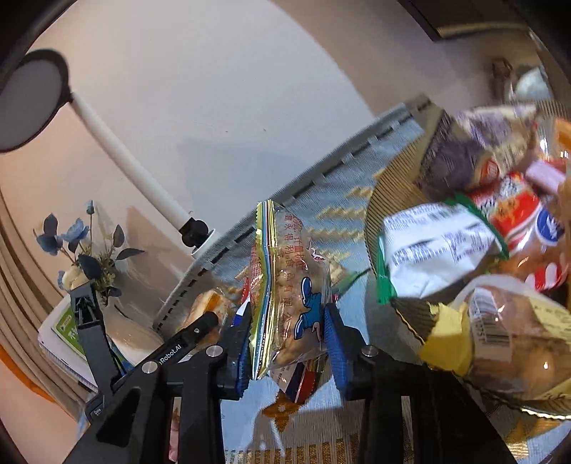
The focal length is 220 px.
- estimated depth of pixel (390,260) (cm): 8.9
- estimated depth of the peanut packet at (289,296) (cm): 10.0
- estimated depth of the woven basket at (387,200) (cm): 15.0
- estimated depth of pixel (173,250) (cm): 35.2
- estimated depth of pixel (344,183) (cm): 22.9
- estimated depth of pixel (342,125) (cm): 24.9
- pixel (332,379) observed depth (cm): 14.2
